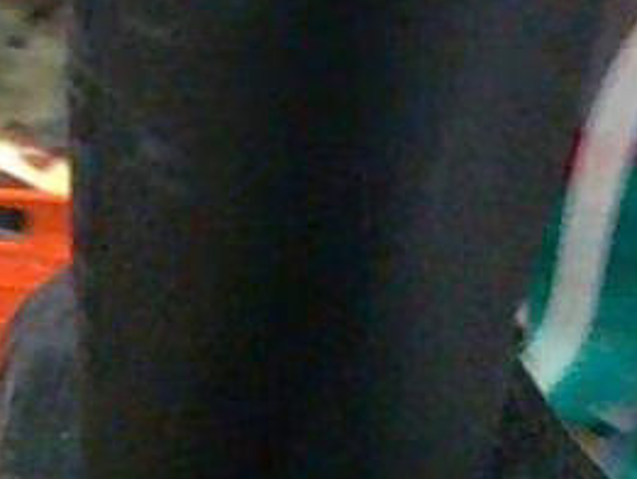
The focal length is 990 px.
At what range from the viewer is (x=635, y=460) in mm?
570

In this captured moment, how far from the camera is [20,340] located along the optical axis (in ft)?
0.232

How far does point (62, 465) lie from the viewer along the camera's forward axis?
62 mm

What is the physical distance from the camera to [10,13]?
59.8 centimetres

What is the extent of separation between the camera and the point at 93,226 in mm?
54
